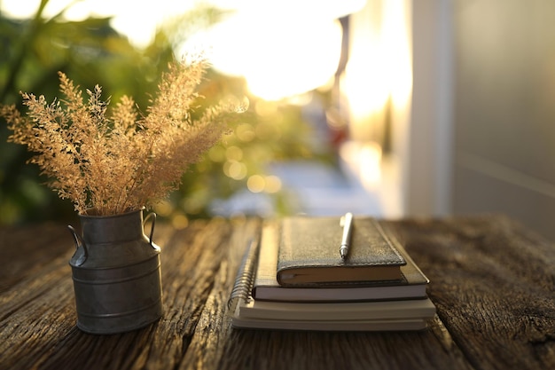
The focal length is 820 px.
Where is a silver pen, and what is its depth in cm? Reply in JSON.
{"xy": [346, 233], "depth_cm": 70.9}
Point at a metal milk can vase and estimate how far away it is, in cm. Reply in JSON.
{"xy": [116, 273], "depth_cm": 63.8}
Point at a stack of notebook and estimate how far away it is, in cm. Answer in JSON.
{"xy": [329, 279], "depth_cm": 64.7}
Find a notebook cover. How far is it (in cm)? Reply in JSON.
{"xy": [324, 256], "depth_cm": 66.4}
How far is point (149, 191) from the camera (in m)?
0.650
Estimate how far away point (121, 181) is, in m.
0.643
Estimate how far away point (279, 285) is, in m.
0.646
